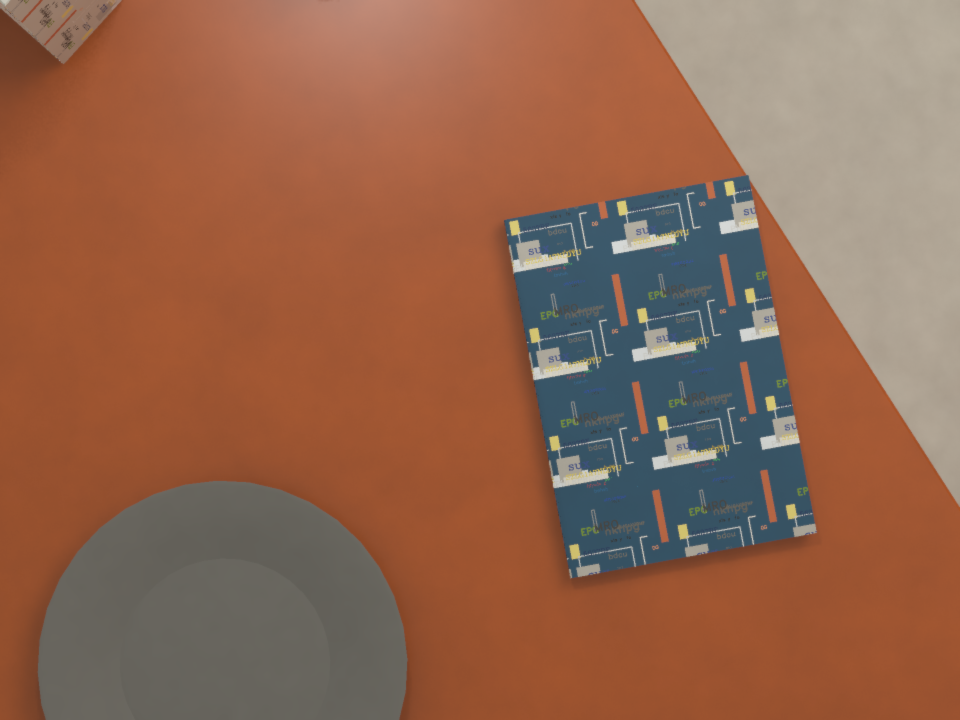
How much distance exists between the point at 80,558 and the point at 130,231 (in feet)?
0.72

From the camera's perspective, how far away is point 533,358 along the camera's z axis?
1676 millimetres

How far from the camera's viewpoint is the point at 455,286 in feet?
5.54

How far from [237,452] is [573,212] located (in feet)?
0.89

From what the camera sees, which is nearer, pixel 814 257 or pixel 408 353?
pixel 408 353

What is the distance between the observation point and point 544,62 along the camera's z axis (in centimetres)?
169.7

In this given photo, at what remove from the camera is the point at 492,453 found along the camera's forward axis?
5.526 feet

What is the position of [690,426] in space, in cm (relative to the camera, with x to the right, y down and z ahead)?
(13.8, 4.4, 167.4)

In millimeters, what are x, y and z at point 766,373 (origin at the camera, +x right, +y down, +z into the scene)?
(188, 9, 1676)

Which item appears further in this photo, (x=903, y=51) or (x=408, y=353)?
(x=903, y=51)

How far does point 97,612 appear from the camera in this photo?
1.67 m

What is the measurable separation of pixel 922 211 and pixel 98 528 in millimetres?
1053

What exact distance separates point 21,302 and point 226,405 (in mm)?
152

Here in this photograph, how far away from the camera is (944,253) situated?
96.30 inches

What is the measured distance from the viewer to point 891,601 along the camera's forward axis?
1.68 meters

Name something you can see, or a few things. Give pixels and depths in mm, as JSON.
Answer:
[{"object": "book", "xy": [659, 376], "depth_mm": 1676}]

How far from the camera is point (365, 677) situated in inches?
65.57

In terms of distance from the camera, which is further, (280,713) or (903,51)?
(903,51)
